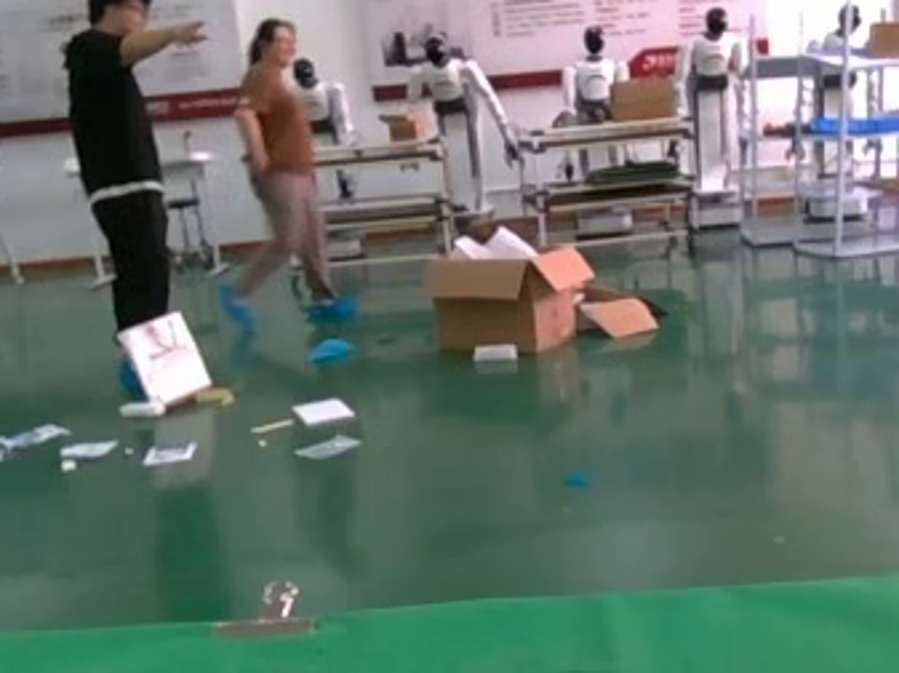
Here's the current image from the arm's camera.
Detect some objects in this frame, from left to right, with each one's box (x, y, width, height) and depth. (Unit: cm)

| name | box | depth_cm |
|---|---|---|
| white humanoid robot | [408, 35, 110, 179] | 704.4 |
| open brown cardboard box | [424, 246, 168, 109] | 430.0 |
| white humanoid robot | [555, 27, 75, 152] | 707.3 |
| white humanoid robot | [678, 8, 69, 190] | 704.3 |

